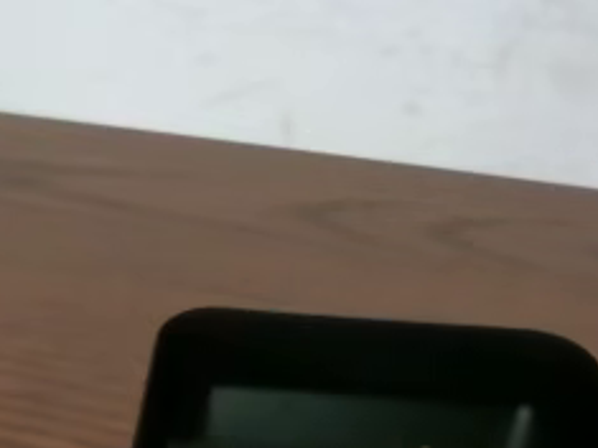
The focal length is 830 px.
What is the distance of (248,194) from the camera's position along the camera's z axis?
21.56 inches

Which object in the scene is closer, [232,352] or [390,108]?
[232,352]

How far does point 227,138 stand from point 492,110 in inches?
7.57

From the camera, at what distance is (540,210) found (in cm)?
56.9

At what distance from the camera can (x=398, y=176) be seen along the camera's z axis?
0.595m

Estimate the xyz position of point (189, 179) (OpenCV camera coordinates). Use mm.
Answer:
(-73, -29, 559)

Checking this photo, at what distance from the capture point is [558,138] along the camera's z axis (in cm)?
59.0

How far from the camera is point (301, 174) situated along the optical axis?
1.916 ft

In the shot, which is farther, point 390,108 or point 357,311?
point 390,108

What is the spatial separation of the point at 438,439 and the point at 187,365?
11.3cm

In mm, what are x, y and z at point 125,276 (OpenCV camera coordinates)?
(-93, 29, 447)

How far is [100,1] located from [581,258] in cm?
36.6

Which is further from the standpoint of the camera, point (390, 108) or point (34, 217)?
point (390, 108)

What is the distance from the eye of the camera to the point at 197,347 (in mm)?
348

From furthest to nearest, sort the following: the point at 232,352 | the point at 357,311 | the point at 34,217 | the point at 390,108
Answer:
the point at 390,108 → the point at 34,217 → the point at 357,311 → the point at 232,352

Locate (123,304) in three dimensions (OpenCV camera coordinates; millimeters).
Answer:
(-90, 42, 424)

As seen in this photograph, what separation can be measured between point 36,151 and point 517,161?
1.116ft

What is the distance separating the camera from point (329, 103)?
1.955 ft

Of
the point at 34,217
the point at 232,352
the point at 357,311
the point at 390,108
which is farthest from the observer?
the point at 390,108

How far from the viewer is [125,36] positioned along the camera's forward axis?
59.6cm

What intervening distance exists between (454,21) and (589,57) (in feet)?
0.310

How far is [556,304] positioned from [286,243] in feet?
0.523

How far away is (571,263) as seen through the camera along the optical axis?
50.6 centimetres
